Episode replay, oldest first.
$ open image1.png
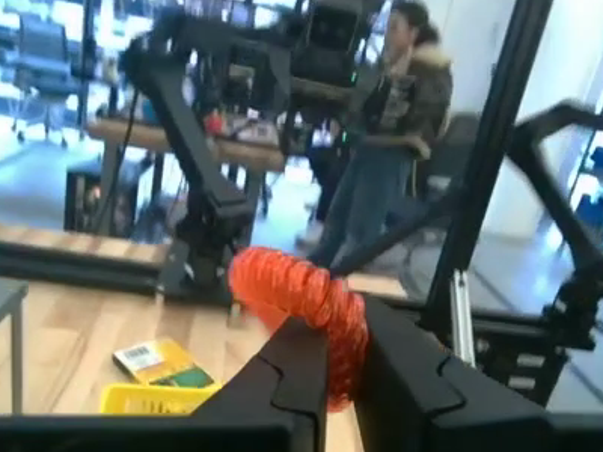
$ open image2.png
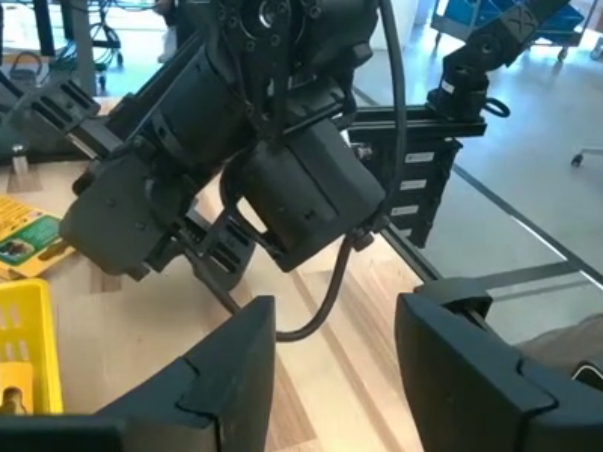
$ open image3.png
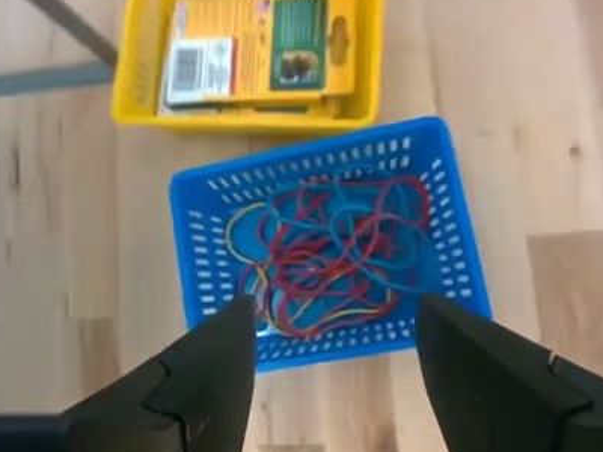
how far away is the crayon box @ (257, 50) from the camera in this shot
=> Maybe 1.0 feet.
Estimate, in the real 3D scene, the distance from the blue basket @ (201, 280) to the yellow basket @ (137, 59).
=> Roughly 0.5 feet in a straight line.
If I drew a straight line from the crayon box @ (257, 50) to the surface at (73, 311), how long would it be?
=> About 0.7 feet apart.
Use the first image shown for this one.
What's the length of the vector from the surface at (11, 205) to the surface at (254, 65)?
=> It's about 10.3 feet.
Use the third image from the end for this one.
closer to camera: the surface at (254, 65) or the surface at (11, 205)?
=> Should be the surface at (254, 65).
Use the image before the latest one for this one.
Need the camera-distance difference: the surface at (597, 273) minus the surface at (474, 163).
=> Roughly -2.6 feet.
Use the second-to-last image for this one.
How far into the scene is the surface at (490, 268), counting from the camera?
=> The camera is 6.3 feet from the surface at (490, 268).
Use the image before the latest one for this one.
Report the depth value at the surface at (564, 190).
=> It's about 8.5 feet away.
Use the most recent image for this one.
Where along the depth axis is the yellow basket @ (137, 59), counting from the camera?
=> It's roughly 1.0 feet from the lens.
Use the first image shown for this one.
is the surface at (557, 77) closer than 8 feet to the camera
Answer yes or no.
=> no
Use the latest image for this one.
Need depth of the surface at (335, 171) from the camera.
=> The depth is 0.9 feet.
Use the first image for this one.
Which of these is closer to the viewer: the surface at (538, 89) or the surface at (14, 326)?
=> Closer: the surface at (14, 326)
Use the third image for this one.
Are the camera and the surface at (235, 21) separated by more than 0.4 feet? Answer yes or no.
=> yes
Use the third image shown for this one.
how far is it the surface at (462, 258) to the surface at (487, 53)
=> They're about 0.5 feet apart.
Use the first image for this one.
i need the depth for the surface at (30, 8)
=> 12.6 feet or so.
